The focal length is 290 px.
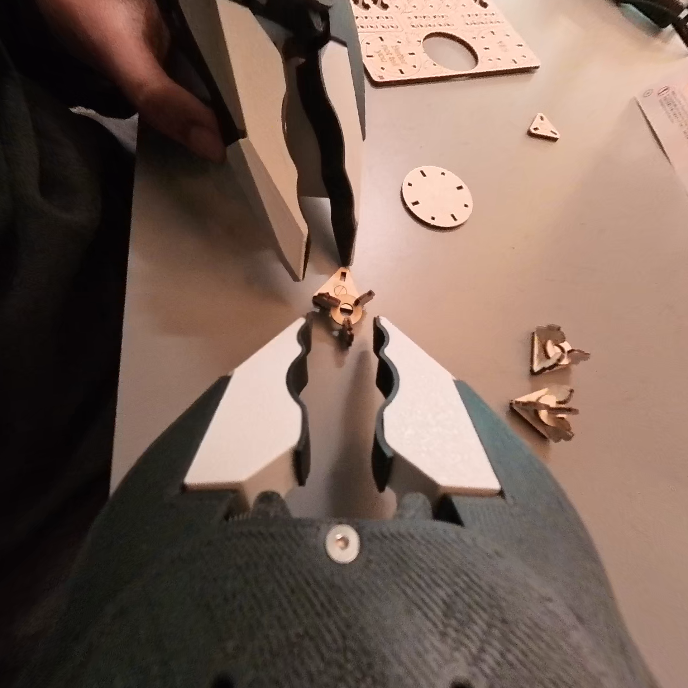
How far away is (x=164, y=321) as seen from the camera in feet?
0.493

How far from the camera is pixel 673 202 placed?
0.253 metres

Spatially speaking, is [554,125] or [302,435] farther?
[554,125]

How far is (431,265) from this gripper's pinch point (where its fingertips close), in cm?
7.8

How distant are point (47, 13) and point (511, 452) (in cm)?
24.7

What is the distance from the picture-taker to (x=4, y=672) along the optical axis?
0.146m

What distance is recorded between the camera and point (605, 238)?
22.5 cm

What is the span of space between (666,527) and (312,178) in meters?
0.283

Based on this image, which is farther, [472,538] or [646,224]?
[646,224]

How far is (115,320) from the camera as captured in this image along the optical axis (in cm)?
15.5

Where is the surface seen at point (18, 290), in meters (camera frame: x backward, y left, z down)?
(-0.119, 0.135, -0.022)

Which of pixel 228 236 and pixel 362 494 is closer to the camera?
pixel 362 494

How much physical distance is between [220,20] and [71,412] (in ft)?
0.574

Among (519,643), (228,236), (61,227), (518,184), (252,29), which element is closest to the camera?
(519,643)

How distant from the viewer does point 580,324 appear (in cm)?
19.6

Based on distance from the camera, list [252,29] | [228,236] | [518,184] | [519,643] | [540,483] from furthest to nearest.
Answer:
[518,184], [228,236], [252,29], [540,483], [519,643]

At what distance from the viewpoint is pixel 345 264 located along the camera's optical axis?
0.175m

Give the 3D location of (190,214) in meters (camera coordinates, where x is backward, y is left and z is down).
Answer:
(-0.171, 0.091, -0.077)

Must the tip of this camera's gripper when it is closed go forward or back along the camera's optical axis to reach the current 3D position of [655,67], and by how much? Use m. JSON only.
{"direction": "forward", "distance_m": 0.167}

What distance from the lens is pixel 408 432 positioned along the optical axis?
0.246 feet

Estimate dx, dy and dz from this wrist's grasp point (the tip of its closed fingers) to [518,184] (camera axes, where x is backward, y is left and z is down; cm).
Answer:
(-7.5, -13.8, -11.2)

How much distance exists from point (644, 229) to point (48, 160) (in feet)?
1.302

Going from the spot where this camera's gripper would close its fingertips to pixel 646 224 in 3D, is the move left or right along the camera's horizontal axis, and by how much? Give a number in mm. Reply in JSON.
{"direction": "right", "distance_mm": 249}

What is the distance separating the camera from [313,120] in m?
0.146

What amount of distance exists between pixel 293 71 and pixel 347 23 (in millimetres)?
33

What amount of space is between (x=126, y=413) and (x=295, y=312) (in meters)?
0.094

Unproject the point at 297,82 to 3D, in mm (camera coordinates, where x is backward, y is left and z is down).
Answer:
(-139, 22, -126)
